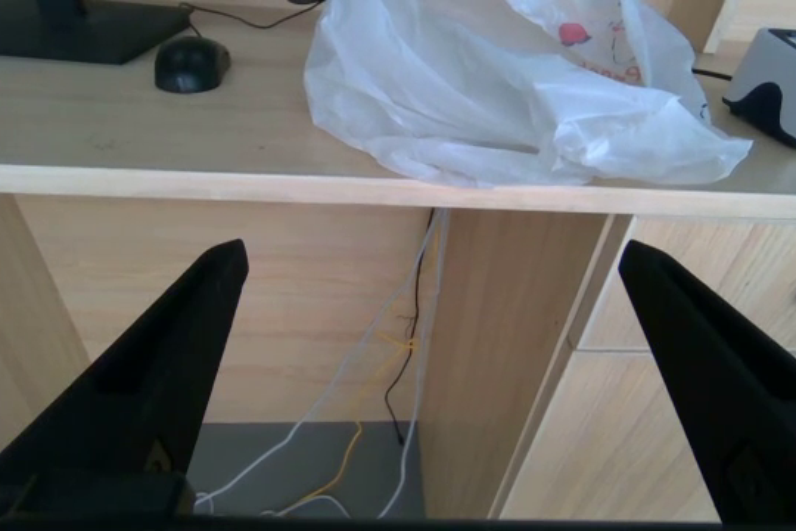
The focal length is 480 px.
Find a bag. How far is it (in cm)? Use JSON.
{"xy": [493, 93], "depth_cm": 25.8}
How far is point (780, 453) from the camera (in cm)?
7.4
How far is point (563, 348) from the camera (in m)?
0.425
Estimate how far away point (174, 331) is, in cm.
8.9
